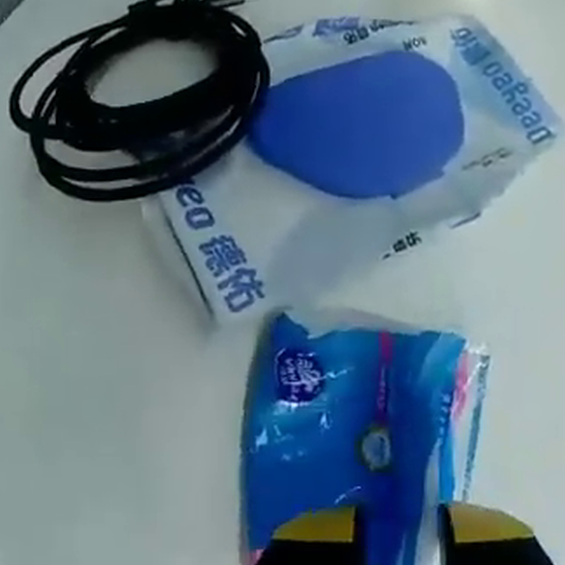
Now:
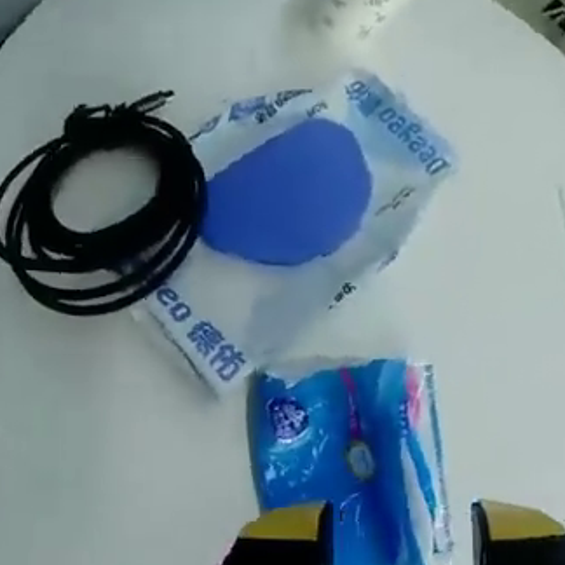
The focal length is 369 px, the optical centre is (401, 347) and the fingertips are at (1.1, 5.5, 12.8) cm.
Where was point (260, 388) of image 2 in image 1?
[275, 331]
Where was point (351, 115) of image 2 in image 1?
[453, 61]
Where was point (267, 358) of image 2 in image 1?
[293, 298]
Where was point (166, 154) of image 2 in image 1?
[231, 45]
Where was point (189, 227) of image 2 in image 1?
[237, 122]
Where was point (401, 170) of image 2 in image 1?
[500, 127]
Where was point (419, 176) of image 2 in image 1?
[518, 140]
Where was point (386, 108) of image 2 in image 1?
[492, 62]
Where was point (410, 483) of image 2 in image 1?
[430, 490]
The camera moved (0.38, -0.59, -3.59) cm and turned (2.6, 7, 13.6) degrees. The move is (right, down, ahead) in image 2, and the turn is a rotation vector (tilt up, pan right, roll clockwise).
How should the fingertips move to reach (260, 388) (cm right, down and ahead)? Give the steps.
Same point in image 1: (275, 331)
Lens distortion: too large to triangulate
Depth ≈ 15.8 cm
Right of the camera ≈ -6.4 cm
Down from the camera ≈ 1.8 cm
From the fingertips = (right, down, depth) - fingertips = (-6.4, 1.8, 15.8) - (1.1, 5.5, 12.8) = (-7.5, -3.7, 3.0) cm
Between the fingers? no
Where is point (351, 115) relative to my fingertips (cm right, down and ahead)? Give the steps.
Same point in image 1: (453, 61)
Lens distortion: too large to triangulate
Depth ≈ 20.6 cm
Right of the camera ≈ -3.3 cm
Down from the camera ≈ -15.2 cm
From the fingertips = (right, down, depth) - fingertips = (-3.3, -15.2, 20.6) - (1.1, 5.5, 12.8) = (-4.4, -20.7, 7.8) cm
Between the fingers? no
